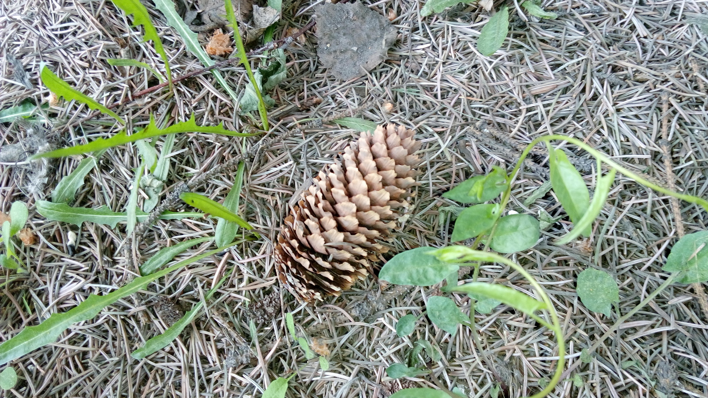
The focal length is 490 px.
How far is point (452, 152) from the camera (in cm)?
25.0
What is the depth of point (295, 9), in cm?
26.8
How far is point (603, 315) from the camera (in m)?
0.232
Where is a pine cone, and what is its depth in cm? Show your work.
Position in the image: (348, 215)
Edges: (292, 292), (407, 130)
Apparent size = √((407 − 292)² + (292 − 130)²) = 199 px
Actual size ≈ 9.0 cm
Distance from the camera = focal length × actual size ÷ apparent size = 490 × 9.0 ÷ 199 = 22.2 cm
